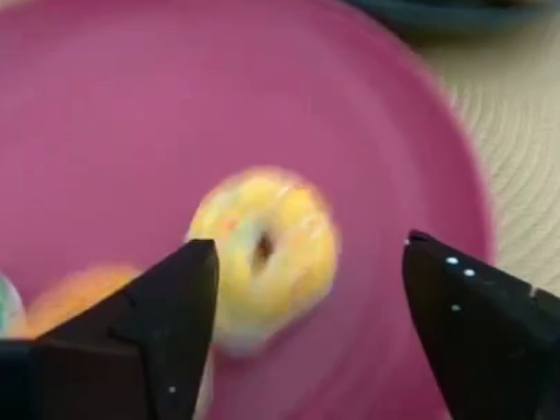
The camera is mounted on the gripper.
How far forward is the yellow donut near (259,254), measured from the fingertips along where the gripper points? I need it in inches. 0.4 in
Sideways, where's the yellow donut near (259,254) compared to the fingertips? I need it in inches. Left 0.5 in
